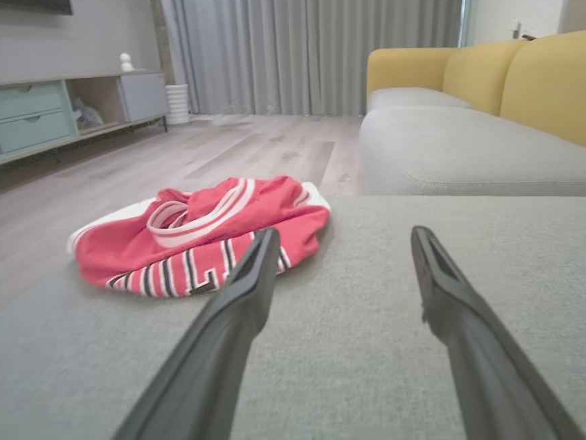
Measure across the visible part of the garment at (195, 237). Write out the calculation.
Actual size: about 23.2 cm
Opposite edges: (79, 265), (328, 206)
Size in pixels = sqrt((328 - 79)^2 + (265 - 206)^2) = 256 px
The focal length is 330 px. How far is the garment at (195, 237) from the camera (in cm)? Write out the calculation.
Distance = focal length * actual size / size in pixels = 330 * 23.2 / 256 = 29.9 cm
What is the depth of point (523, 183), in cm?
65.8
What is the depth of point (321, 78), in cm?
363.2
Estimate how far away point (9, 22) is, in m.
1.76
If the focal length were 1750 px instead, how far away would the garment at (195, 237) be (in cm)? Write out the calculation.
Distance = focal length * actual size / size in pixels = 1750 * 23.2 / 256 = 158.6 cm
